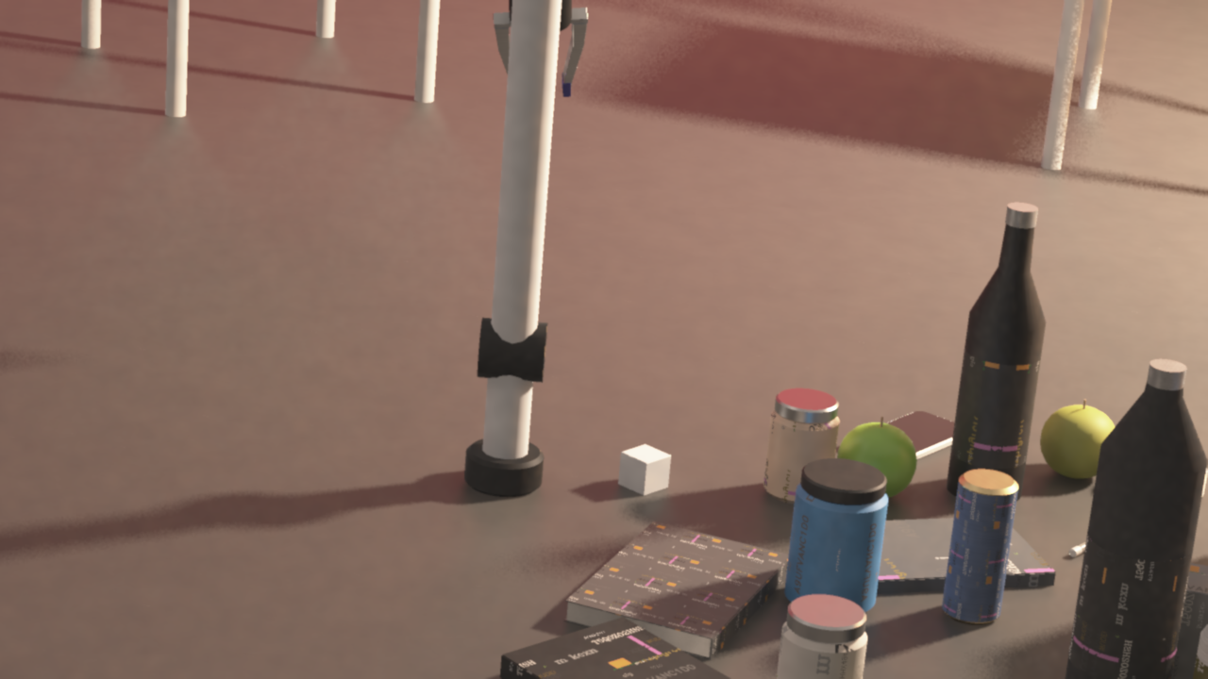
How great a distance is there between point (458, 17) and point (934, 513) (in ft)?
6.575

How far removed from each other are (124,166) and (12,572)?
1243 mm

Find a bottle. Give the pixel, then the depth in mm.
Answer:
(1140, 537), 2256 mm

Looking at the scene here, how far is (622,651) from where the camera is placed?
2329mm

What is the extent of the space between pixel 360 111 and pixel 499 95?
242mm

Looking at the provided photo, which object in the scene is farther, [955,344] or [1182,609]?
[955,344]

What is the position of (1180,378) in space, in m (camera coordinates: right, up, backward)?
(0.470, -0.032, -2.241)

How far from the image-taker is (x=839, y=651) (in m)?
2.127

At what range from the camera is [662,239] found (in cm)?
347.9

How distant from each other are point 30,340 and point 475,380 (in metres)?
0.481

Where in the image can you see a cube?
(644, 470)

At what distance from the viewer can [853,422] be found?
2.931 metres

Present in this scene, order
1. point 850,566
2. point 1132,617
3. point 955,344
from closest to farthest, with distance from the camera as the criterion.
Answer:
point 1132,617 < point 850,566 < point 955,344

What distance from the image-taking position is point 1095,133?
162.89 inches

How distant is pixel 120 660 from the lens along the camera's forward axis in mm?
2285

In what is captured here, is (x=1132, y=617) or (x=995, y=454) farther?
(x=995, y=454)

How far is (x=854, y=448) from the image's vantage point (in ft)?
8.893

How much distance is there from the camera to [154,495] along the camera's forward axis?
260.7cm

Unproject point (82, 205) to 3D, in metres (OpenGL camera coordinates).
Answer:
(-0.649, 0.167, -3.420)
